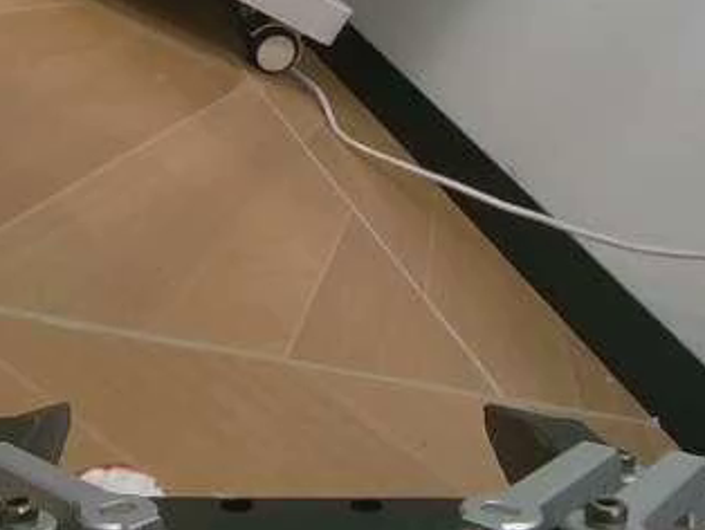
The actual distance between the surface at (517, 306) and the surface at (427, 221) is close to eleven centimetres.
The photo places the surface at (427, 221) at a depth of eighty-three centimetres.
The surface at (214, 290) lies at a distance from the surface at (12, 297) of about thirteen centimetres.
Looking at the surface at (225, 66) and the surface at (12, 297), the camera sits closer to the surface at (12, 297).
